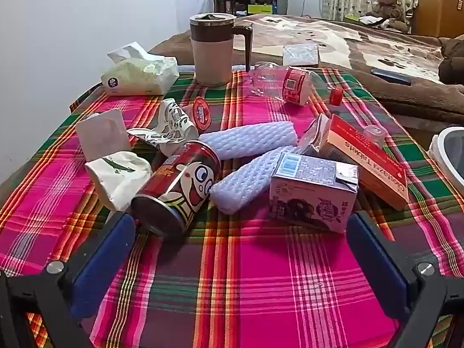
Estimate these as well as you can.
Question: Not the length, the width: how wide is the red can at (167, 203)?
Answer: The red can at (167, 203): about 1.9 in.

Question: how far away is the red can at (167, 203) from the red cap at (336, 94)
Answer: 11.7 in or so.

